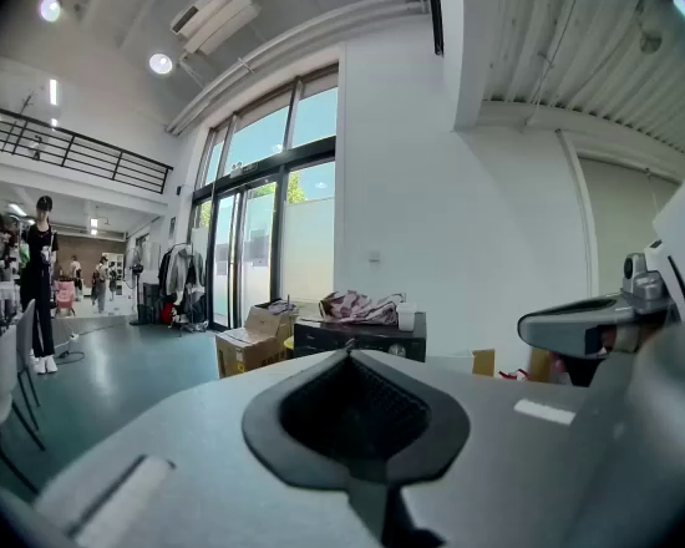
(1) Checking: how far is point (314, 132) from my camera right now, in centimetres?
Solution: 227.9
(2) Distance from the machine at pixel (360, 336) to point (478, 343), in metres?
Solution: 1.170
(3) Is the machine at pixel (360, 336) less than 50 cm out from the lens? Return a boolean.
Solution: false
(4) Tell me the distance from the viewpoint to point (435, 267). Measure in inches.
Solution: 54.6
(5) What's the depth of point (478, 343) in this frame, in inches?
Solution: 49.1
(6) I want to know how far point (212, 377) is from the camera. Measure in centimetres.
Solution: 155.3
